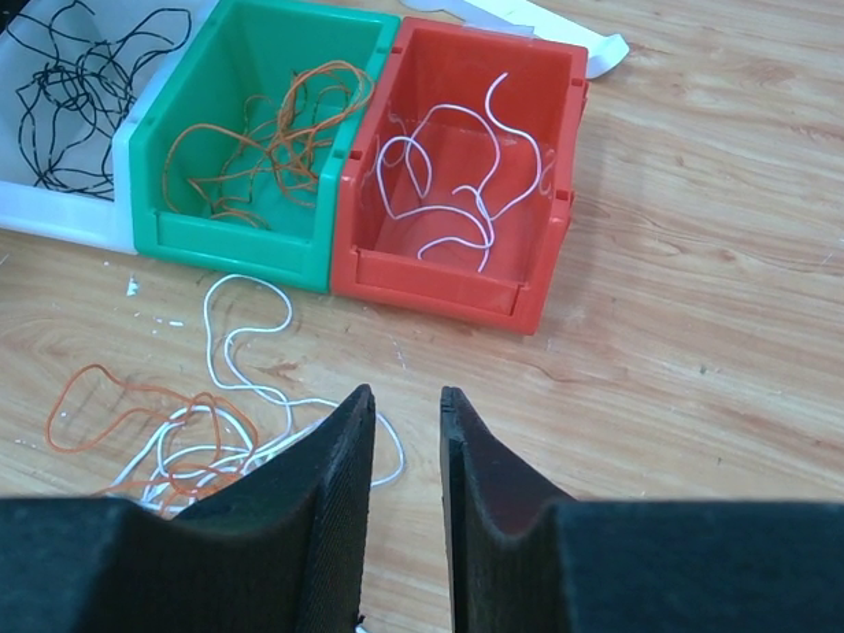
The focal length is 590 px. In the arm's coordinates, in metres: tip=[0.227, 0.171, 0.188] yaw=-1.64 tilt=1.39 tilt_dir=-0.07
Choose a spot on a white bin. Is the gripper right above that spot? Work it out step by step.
White bin: pixel (0, 199)
Going straight down, the gripper lands at: (421, 534)
Offset right in the image ≈ -0.257 m
Offset up in the image ≈ 0.187 m
Image right, in the arm's axes = (cos(yaw), sin(yaw)) = (cos(-1.64), sin(-1.64)) = (-0.069, -0.998)
Image up, in the arm's axes = (-sin(yaw), cos(yaw)) = (0.998, -0.069)
Move = offset right × image right + offset up × image up = -0.257 × (-0.069, -0.998) + 0.187 × (0.998, -0.069) = (0.204, 0.244) m
Target = tip + move = (0.227, 0.171) + (0.204, 0.244) = (0.431, 0.415) m
Distance to move = √(0.204² + 0.244²) = 0.318 m
Lined up (within 0.02 m)? 0.318 ≥ 0.02, so no
